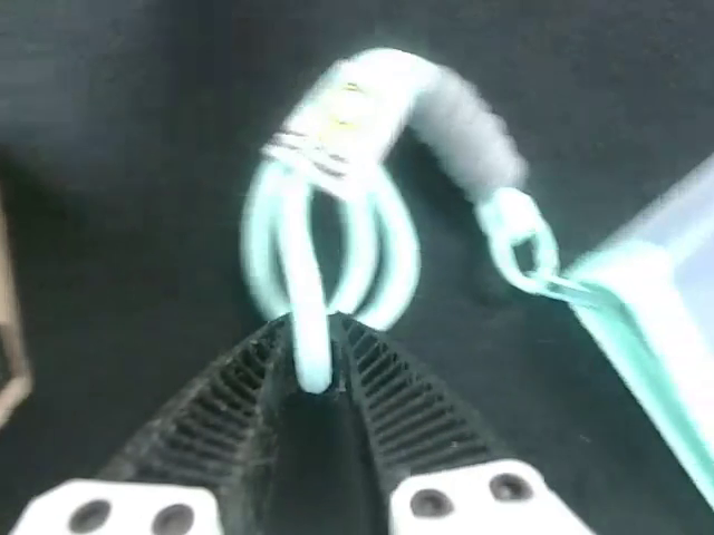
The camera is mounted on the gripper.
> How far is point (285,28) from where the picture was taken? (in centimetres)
about 14.0 centimetres
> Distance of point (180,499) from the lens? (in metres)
about 0.073 metres
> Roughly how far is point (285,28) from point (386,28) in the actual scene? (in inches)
about 1.1 inches
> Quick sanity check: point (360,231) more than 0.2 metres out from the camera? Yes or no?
no
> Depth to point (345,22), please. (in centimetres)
about 14.2 centimetres
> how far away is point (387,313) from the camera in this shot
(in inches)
about 5.5 inches
